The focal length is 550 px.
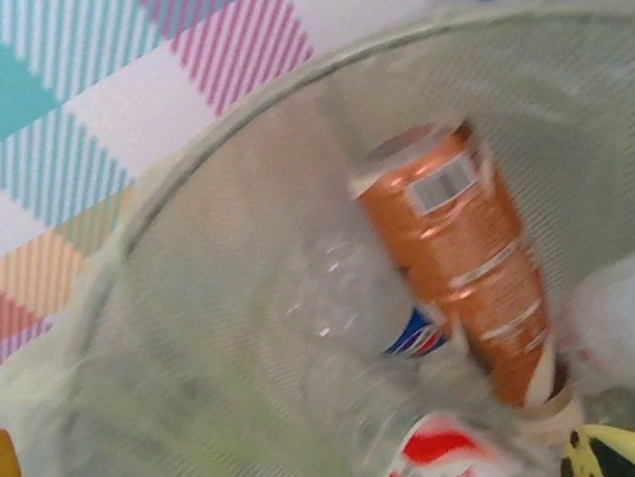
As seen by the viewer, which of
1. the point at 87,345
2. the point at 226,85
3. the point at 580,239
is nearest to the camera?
the point at 87,345

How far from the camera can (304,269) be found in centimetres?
28.5

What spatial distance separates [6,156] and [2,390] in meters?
0.261

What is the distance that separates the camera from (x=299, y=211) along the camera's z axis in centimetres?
29.1

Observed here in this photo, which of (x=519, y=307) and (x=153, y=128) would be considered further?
(x=153, y=128)

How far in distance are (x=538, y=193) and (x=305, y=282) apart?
0.400ft

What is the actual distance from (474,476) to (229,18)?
1.033 ft

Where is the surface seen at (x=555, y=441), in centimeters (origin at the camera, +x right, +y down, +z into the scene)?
(11.4, 9.8, 27.1)

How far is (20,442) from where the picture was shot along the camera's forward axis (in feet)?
0.565

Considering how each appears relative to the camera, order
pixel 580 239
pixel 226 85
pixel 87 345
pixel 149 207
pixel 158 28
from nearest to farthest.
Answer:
pixel 87 345
pixel 149 207
pixel 580 239
pixel 158 28
pixel 226 85

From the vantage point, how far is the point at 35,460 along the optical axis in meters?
0.168

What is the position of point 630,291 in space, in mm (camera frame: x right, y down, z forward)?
(132, 23, 242)

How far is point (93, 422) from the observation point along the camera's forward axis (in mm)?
194

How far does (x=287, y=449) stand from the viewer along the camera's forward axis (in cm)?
30.2

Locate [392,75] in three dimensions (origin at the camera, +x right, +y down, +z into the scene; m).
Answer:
(0.034, -0.074, 0.254)

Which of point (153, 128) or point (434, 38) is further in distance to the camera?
point (153, 128)

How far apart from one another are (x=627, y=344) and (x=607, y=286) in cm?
2.6

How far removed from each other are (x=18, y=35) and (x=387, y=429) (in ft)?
1.061

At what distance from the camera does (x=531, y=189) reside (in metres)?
0.278

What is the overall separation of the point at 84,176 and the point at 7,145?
60 millimetres

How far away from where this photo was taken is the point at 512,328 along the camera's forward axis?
24.5 cm

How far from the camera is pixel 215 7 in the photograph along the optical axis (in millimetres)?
368
